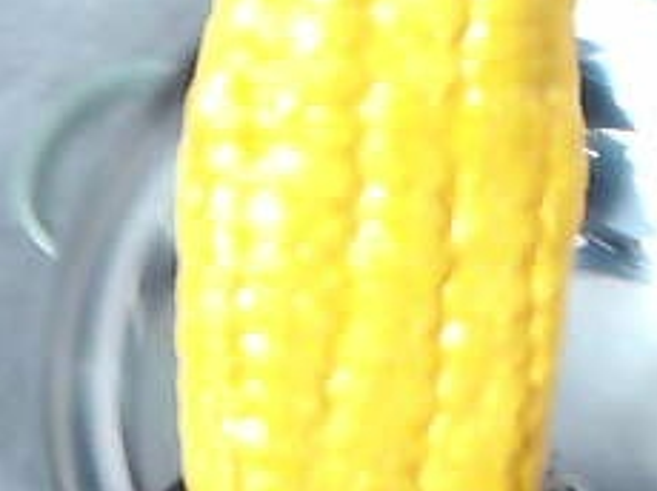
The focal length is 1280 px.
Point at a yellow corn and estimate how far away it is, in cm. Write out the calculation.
Position in the image: (375, 298)
Edge pixels: (179, 313), (559, 326)
Size in the image = √((559 - 179)² + (326 - 313)²) = 380 px
Actual size ≈ 3.3 cm
Depth = focal length · actual size / size in the image = 1280 · 3.3 / 380 = 11.1 cm
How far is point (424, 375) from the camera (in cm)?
11.0
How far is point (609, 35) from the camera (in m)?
0.342
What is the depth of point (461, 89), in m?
0.107
